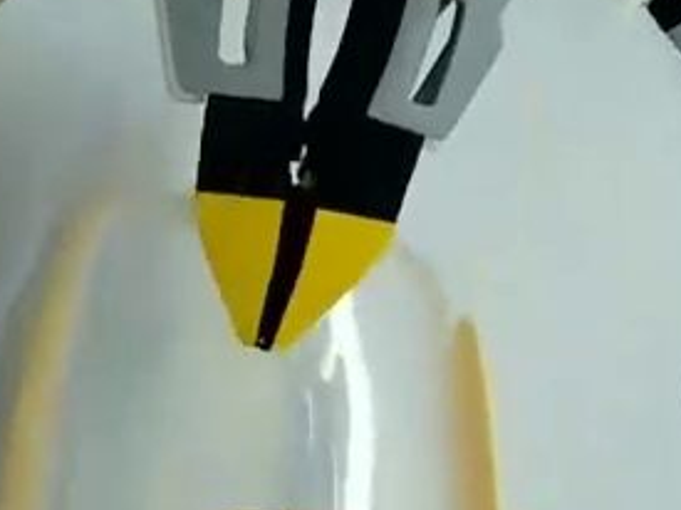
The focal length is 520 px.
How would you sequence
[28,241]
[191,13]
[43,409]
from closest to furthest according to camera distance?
[191,13]
[43,409]
[28,241]

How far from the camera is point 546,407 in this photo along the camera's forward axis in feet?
0.885

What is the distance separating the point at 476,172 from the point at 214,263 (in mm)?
275

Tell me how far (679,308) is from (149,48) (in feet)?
1.519

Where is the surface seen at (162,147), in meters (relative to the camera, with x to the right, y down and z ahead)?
(-0.097, -0.061, 0.274)

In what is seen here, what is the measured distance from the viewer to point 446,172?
349mm

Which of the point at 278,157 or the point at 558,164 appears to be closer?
the point at 278,157

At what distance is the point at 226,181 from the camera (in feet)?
0.388

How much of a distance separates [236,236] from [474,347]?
0.609 feet

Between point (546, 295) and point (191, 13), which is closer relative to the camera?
point (191, 13)

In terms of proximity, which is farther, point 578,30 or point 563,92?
point 578,30

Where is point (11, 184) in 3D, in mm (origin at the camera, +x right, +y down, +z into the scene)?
(-166, -39, 227)

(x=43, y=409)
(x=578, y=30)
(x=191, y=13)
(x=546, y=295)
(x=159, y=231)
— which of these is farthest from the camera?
(x=578, y=30)

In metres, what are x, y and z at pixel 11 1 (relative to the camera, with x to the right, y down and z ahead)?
(-0.243, -0.202, 0.308)

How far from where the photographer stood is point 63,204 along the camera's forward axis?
232 mm

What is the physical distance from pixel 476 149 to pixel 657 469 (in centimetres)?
26.0

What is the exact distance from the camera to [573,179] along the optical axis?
413 mm

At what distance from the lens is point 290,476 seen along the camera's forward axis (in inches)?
7.94

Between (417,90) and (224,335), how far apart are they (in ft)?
0.474

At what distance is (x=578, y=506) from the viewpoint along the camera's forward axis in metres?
0.242

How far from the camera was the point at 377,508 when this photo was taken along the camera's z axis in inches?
8.13

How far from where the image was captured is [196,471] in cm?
18.9

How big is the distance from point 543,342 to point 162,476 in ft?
0.737
